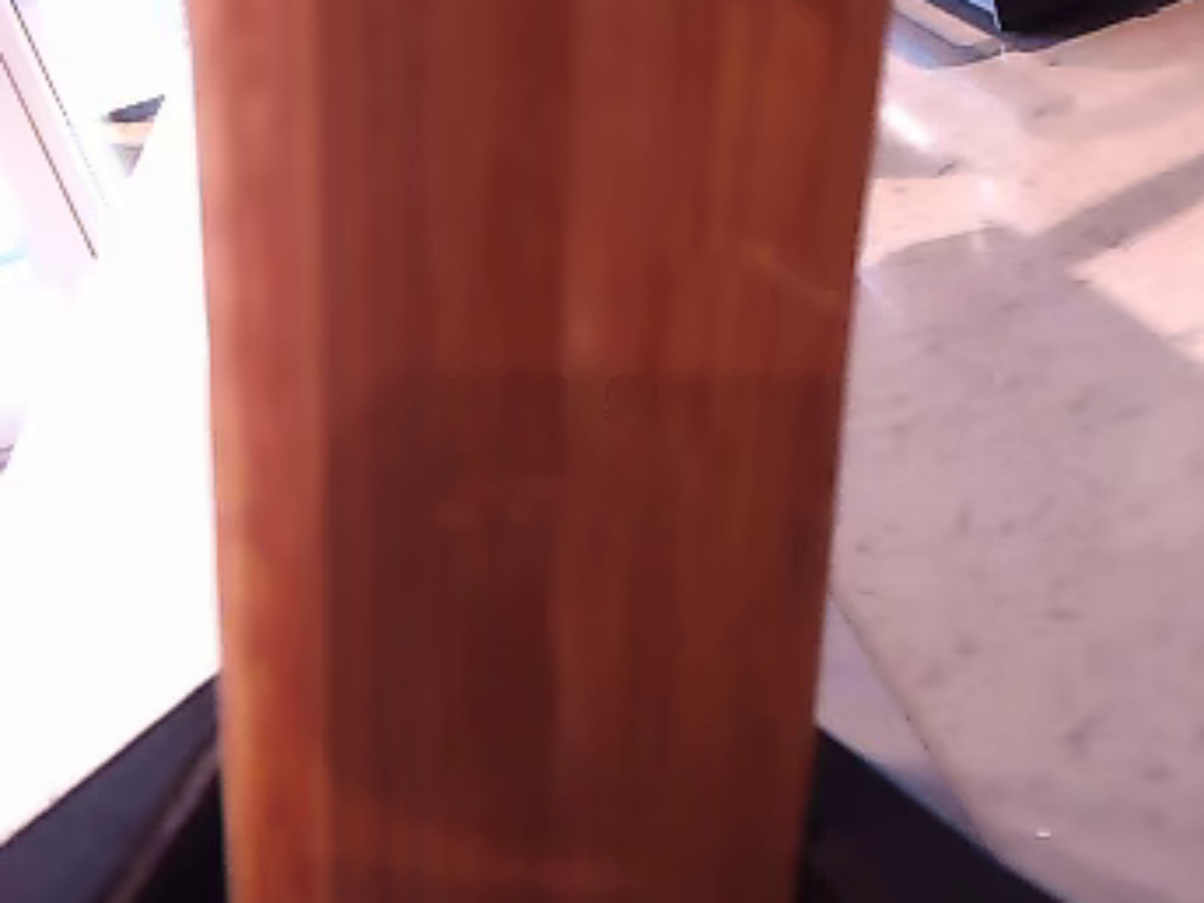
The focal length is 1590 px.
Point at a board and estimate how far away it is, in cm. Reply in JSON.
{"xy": [523, 411], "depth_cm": 9.0}
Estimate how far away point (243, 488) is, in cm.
9.1
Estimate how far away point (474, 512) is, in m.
0.092
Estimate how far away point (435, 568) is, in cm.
9.3
